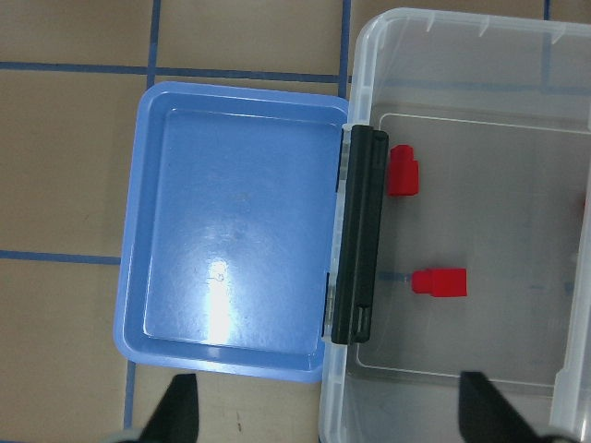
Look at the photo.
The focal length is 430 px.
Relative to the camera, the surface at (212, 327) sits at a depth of 0.520m.
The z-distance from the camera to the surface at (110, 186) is 0.530m.
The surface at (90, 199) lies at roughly 0.531m from the camera.
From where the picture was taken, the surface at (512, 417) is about 0.114m away.
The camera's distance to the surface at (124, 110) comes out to 0.533m.
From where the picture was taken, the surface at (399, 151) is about 0.489m away.
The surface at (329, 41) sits 0.529m from the camera.
